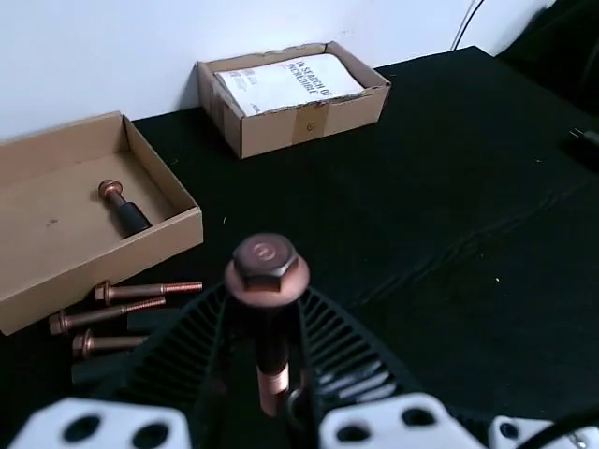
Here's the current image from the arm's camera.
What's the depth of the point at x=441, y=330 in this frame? 31.7 centimetres
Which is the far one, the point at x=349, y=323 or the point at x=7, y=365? the point at x=7, y=365
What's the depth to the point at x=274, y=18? 44.1 centimetres
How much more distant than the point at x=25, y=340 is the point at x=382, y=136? 19.4 centimetres
